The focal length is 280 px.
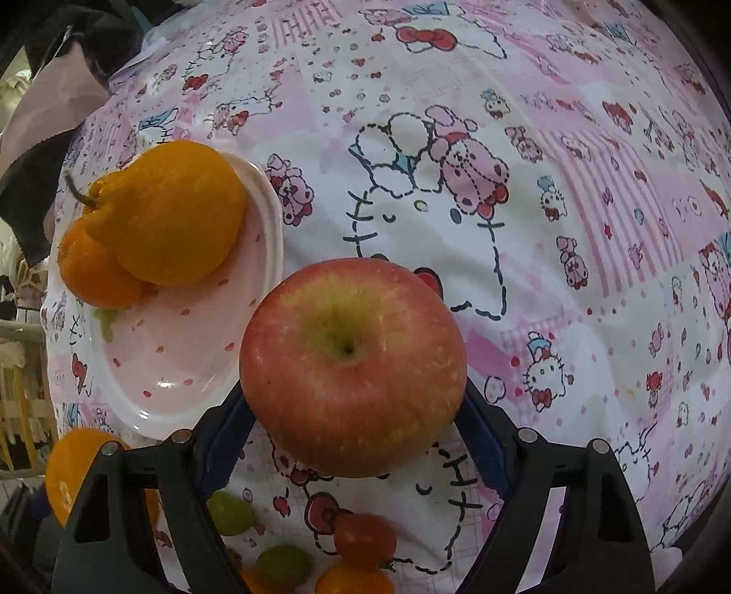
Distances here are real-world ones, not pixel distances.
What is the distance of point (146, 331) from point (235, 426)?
14.8 cm

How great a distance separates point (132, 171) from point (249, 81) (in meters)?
0.184

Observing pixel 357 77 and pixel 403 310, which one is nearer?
pixel 403 310

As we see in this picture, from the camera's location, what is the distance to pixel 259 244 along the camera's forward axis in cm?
15.1

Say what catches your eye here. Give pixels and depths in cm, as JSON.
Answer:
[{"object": "apple", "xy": [352, 365], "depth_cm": 7.7}]

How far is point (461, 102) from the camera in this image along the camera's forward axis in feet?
0.449

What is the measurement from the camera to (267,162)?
0.534ft

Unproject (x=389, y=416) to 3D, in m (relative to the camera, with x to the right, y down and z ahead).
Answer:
(0.010, 0.031, 0.072)

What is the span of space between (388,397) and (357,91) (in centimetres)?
20.1

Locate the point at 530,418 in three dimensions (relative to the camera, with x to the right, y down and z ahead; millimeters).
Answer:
(84, 55, 107)

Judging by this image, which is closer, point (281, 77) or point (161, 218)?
point (161, 218)

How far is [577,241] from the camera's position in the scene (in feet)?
0.368

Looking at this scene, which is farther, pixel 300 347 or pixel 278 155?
pixel 278 155

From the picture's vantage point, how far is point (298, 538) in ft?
0.410

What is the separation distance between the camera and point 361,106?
0.160 meters

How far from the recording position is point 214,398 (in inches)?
5.13

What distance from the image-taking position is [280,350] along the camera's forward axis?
0.268ft

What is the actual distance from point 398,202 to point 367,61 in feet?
0.455
